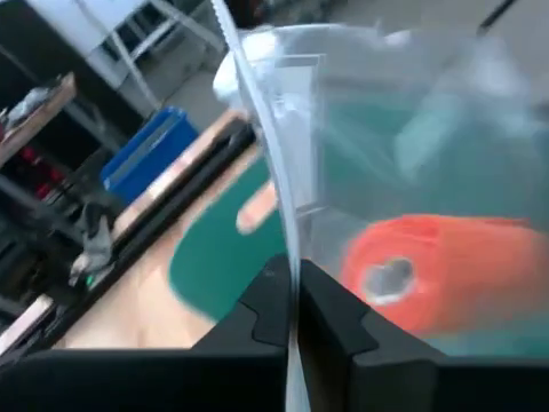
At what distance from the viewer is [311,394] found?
0.276ft

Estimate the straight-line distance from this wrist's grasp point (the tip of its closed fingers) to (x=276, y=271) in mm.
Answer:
17

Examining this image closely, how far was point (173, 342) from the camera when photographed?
385mm

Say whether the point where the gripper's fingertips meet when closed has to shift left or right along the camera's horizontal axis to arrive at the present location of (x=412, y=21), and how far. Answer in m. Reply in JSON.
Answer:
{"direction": "right", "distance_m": 0.772}

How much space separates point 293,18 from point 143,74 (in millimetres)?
1954

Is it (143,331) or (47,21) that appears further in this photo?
(47,21)

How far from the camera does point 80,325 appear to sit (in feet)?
1.699

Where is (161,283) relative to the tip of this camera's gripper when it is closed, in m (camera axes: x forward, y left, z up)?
(0.360, 0.151, -0.080)

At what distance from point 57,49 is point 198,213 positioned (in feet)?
12.332

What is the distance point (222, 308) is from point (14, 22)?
4.066m

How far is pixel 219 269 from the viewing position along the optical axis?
0.921ft

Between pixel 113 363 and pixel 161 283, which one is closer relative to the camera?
pixel 113 363

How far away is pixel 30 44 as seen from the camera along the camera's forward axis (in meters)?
3.235

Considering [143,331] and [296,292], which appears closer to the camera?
[296,292]

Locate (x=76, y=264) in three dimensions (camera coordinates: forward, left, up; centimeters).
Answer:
(54.4, 30.0, -8.9)

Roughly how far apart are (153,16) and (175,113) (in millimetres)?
2917

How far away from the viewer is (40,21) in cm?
331.9

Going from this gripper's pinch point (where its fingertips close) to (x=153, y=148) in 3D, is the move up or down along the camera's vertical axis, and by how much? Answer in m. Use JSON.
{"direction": "up", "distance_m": 0.300}

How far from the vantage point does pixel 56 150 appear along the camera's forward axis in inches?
118.55

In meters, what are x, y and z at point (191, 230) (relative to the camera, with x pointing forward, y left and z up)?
(0.270, 0.061, -0.018)

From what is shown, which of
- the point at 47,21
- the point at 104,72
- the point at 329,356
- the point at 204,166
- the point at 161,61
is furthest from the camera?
the point at 161,61

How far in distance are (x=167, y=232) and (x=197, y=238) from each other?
11.40 inches

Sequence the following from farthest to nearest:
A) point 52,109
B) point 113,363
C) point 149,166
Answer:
point 52,109
point 149,166
point 113,363

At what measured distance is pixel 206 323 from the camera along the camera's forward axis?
0.376 m

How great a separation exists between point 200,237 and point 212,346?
0.720ft

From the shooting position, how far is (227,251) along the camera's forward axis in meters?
0.283

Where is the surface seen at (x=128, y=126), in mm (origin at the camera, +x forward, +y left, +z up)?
(3750, 1507, 819)
